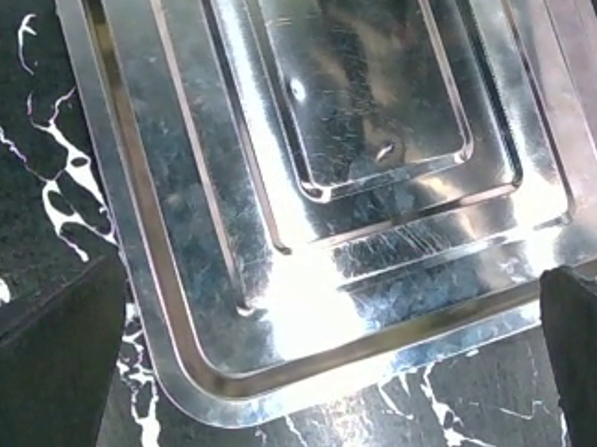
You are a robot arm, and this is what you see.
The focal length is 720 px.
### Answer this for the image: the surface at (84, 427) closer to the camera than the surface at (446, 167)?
Yes

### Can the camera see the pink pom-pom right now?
No

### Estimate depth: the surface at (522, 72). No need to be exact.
About 0.36 m

